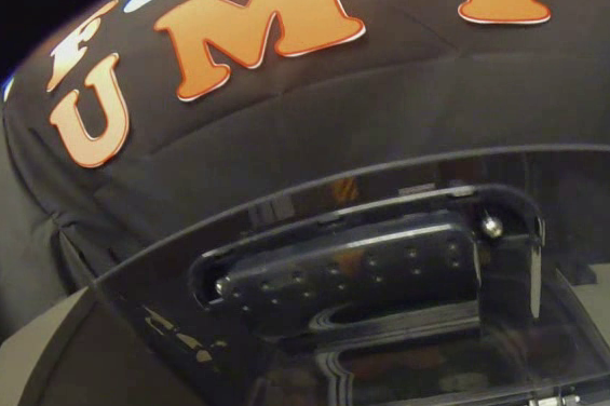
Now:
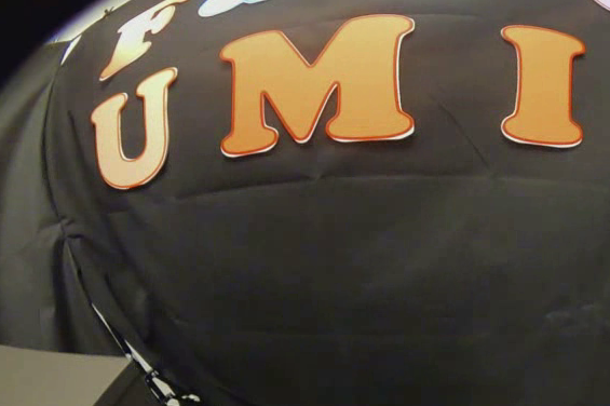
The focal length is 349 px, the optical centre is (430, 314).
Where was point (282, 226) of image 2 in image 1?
[257, 147]
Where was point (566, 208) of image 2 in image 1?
[551, 79]
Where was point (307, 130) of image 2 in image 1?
[256, 56]
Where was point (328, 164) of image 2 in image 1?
[287, 79]
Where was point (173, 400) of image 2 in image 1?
[202, 351]
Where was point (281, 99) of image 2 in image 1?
[223, 40]
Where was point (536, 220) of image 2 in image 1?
[521, 93]
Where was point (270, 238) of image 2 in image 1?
[249, 161]
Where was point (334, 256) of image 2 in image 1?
[317, 163]
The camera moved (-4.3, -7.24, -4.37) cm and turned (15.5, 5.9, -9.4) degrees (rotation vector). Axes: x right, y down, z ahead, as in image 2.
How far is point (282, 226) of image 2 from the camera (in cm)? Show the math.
Same point in image 1: (257, 147)
Lens distortion: too large to triangulate
Depth by eye ~ 64.2 cm
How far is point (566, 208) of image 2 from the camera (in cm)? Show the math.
Same point in image 1: (551, 79)
Lens distortion: too large to triangulate
Depth by eye ~ 67.5 cm
